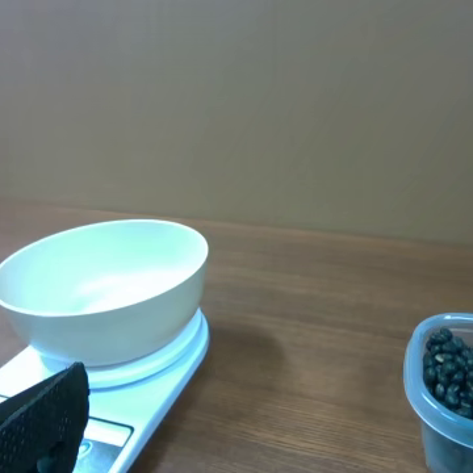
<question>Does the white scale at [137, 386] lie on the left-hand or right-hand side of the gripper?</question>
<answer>left</answer>
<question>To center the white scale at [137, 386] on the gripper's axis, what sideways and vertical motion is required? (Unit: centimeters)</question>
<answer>left 12.2, down 16.8</answer>
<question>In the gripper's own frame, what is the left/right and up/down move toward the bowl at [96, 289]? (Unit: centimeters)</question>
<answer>left 19.1, down 14.3</answer>
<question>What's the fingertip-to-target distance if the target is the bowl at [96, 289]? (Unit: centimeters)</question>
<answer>36.2</answer>
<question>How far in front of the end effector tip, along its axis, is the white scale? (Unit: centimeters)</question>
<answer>17.4</answer>
